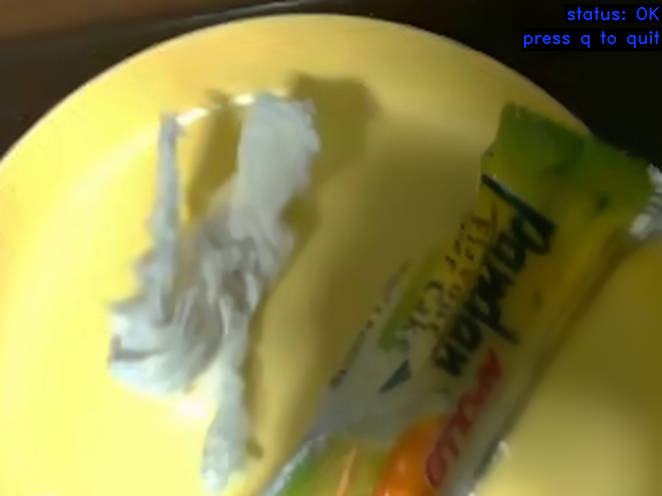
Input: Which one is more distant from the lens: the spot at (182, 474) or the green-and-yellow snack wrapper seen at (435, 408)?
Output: The spot at (182, 474).
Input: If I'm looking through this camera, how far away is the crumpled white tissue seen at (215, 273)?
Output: Around 16.2 cm.
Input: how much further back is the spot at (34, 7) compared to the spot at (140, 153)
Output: Around 3.9 cm.
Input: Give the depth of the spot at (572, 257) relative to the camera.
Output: Around 14.8 cm.
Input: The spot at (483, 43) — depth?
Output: Around 18.8 cm.
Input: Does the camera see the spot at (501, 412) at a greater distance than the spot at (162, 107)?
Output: Nope.
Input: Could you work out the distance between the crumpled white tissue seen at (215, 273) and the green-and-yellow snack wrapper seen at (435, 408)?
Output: Around 5.7 cm.
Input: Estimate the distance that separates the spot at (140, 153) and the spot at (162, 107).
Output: Around 1.3 cm.
